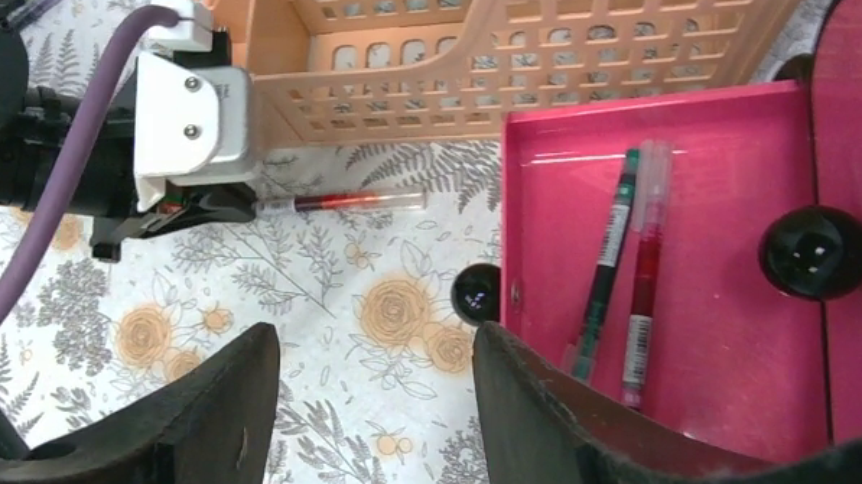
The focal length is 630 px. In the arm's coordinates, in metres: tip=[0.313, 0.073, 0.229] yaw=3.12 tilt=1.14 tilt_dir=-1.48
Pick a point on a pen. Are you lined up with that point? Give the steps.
Pen: at (625, 191)
Going straight down, the gripper lands at: (468, 387)
Offset right in the image ~ 0.084 m
Offset up in the image ~ 0.085 m
Image right, in the arm's axes = (cos(yaw), sin(yaw)) = (cos(3.12), sin(3.12)) = (-1.000, 0.022)
Image up, in the arm's axes = (-sin(yaw), cos(yaw)) = (-0.022, -1.000)
Move = offset right * image right + offset up * image up = 0.084 * (-1.000, 0.022) + 0.085 * (-0.022, -1.000) = (-0.086, -0.083) m
Target = tip + move = (0.313, 0.073) + (-0.086, -0.083) = (0.227, -0.010) m
Distance to move = sqrt((-0.086)**2 + (-0.083)**2) = 0.120 m
Lined up (within 0.02 m)? 0.120 >= 0.02, so no
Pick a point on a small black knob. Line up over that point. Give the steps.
Small black knob: at (816, 246)
Going straight down, the gripper lands at: (468, 387)
Offset right in the image ~ 0.124 m
Offset up in the image ~ 0.032 m
Image right, in the arm's axes = (cos(yaw), sin(yaw)) = (cos(3.12), sin(3.12)) = (-1.000, 0.022)
Image up, in the arm's axes = (-sin(yaw), cos(yaw)) = (-0.022, -1.000)
Move = offset right * image right + offset up * image up = 0.124 * (-1.000, 0.022) + 0.032 * (-0.022, -1.000) = (-0.125, -0.029) m
Target = tip + move = (0.313, 0.073) + (-0.125, -0.029) = (0.188, 0.044) m
Distance to move = sqrt((-0.125)**2 + (-0.029)**2) = 0.128 m
Lined up already (within 0.02 m)? 0.128 >= 0.02, so no
